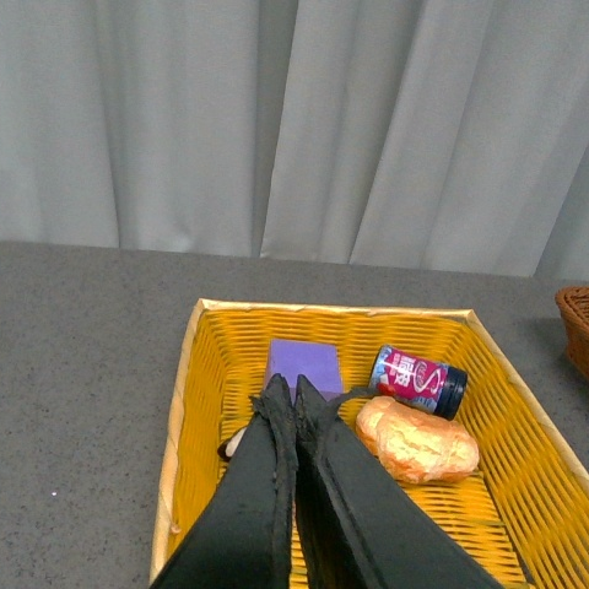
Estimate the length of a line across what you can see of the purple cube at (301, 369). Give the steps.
Physical size ≈ 6.1 cm
Edges: (266, 369), (339, 369)
Apparent size = 339 - 266 = 73 px
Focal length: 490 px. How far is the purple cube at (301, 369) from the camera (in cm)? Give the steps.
Distance = focal length * physical size / apparent size = 490 * 6.1 / 73 = 40.9 cm
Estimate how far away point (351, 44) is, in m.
0.532
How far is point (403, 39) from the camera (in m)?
0.536
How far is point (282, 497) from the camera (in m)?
0.067
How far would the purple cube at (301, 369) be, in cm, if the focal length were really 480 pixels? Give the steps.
Distance = focal length * physical size / apparent size = 480 * 6.1 / 73 = 40.1 cm
